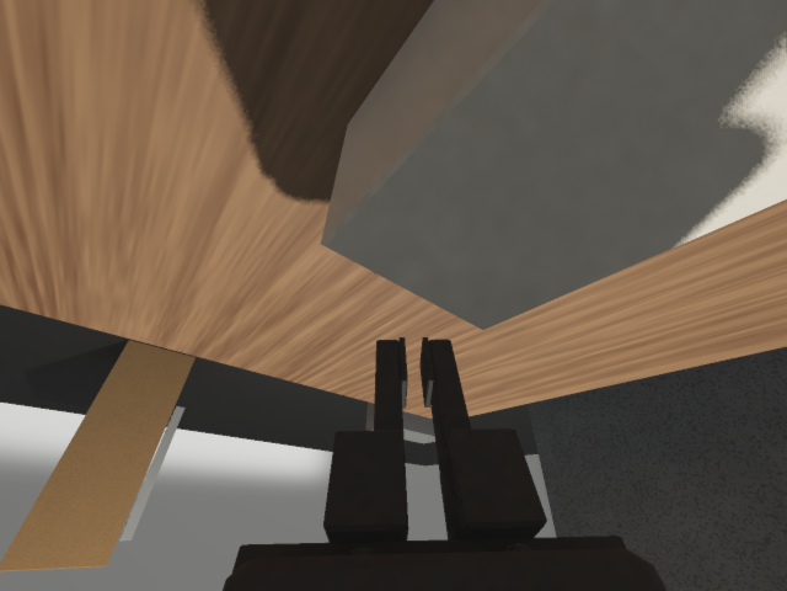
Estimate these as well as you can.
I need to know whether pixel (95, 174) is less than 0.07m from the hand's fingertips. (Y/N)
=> N
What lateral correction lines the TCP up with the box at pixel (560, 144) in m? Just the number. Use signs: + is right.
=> +0.015
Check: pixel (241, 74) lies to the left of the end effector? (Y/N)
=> Y
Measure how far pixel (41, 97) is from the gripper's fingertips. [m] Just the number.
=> 0.145
